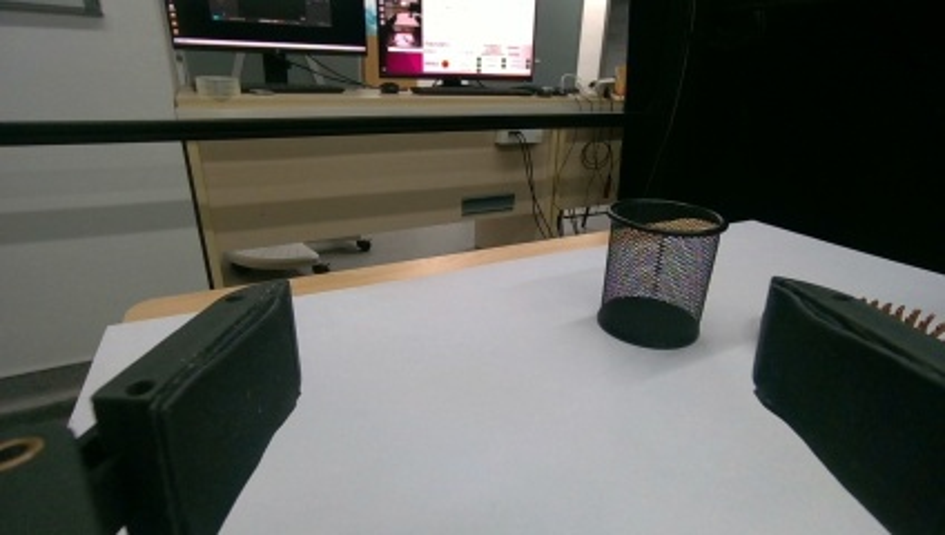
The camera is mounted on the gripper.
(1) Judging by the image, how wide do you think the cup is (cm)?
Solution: 7.4
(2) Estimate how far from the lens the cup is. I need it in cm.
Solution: 35.1
